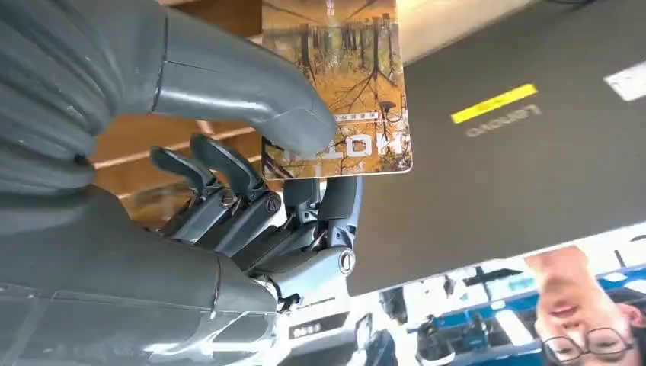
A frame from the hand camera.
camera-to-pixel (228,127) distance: 19.1 centimetres
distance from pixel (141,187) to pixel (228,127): 6.7 centimetres
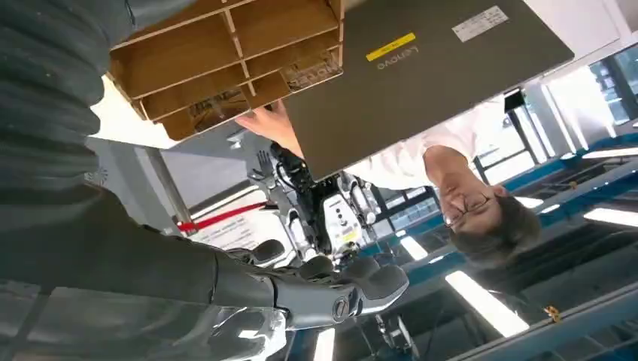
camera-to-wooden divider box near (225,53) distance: 28.7 centimetres
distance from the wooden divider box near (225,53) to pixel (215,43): 1.2 centimetres
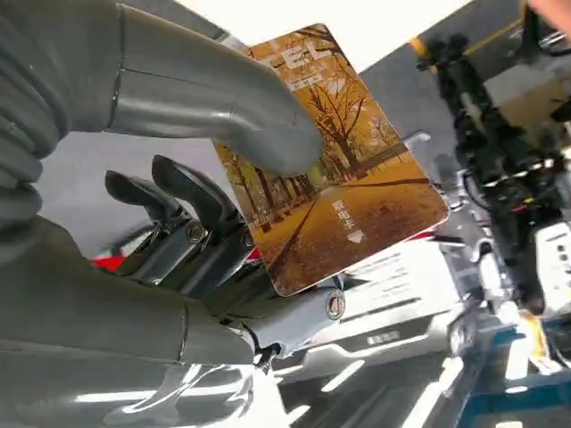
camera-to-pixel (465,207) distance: 184.1 centimetres
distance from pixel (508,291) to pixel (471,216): 38.2 centimetres
